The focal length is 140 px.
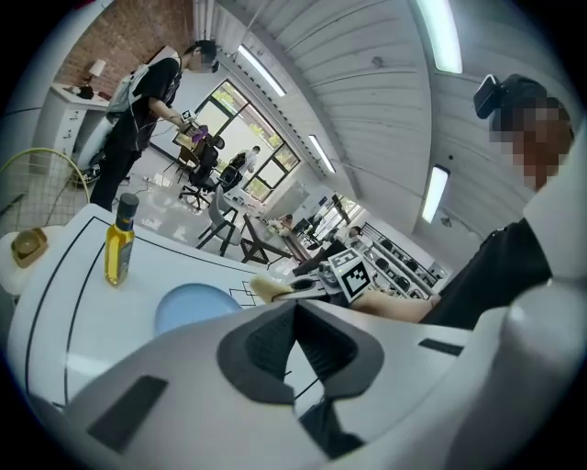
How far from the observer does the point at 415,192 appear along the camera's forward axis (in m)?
2.01

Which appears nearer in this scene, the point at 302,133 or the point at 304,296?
the point at 304,296

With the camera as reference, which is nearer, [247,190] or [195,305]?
[195,305]

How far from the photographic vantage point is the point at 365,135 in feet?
6.39

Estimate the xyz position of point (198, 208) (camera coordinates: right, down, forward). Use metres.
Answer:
(-1.698, -0.449, 2.148)

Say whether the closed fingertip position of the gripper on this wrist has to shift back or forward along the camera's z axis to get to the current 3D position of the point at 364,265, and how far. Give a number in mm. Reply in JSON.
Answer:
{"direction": "forward", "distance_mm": 131}

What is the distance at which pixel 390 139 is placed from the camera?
1.63m

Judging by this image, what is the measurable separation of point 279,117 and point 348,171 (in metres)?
2.46

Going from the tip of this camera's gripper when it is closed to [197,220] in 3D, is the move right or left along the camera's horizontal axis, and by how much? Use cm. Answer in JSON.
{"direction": "left", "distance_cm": 152.2}

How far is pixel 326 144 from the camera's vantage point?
2957 millimetres

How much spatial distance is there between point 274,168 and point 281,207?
1319 millimetres

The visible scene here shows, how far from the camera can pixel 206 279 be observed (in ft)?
1.31

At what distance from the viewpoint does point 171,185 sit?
6.320 feet

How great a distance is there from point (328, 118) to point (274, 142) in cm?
214.5

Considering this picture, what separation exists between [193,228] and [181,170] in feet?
6.51

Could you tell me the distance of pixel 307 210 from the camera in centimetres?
494.5

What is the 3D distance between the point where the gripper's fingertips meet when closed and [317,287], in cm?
16.0

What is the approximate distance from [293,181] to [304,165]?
0.66m

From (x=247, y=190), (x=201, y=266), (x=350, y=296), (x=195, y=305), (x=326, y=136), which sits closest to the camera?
(x=350, y=296)

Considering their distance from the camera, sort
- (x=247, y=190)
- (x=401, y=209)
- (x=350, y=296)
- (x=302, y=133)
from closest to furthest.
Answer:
1. (x=350, y=296)
2. (x=401, y=209)
3. (x=302, y=133)
4. (x=247, y=190)

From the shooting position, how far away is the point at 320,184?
4.71 meters

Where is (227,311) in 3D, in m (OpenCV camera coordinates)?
(-0.198, 0.228, 0.352)

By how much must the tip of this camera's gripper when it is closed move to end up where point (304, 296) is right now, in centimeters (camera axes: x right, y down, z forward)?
(1.1, 6.2, 13.1)

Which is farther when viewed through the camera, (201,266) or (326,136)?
(326,136)

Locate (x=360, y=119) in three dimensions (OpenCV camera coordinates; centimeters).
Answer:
(106.1, -183.3, 171.8)

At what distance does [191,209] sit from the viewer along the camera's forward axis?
196.2 centimetres

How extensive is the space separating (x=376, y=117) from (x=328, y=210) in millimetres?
3399
